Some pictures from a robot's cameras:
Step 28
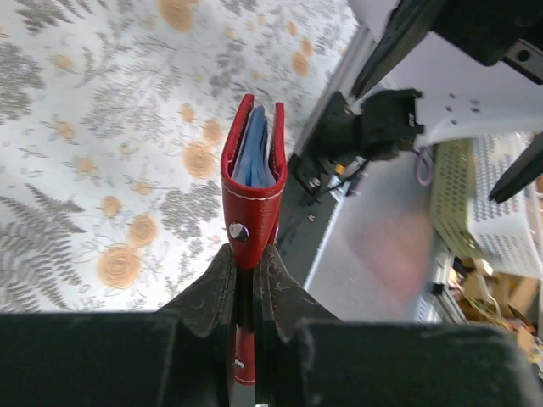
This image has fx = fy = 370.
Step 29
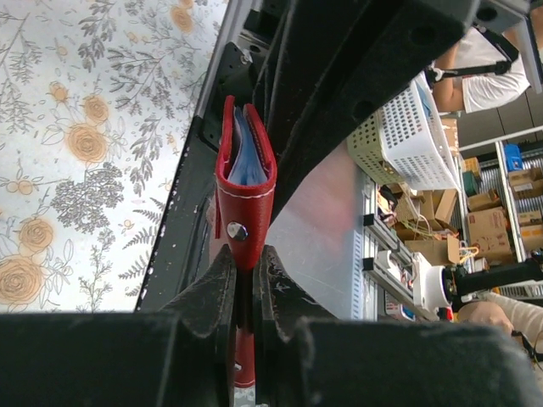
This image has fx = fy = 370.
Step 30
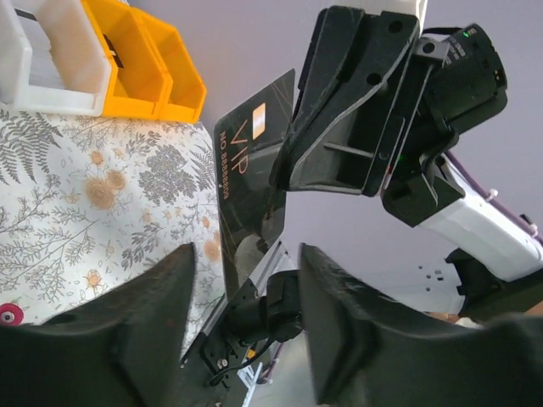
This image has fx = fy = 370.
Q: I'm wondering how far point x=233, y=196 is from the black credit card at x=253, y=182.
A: Around 0.5 inches.
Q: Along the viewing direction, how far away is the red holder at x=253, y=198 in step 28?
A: Around 4.0 inches.
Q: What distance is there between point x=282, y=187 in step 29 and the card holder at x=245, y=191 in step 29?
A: Around 2.4 inches.
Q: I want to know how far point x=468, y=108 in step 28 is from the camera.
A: Around 18.0 inches.
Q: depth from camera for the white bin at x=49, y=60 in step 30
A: Around 18.4 inches.
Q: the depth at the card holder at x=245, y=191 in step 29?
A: Around 4.0 inches.
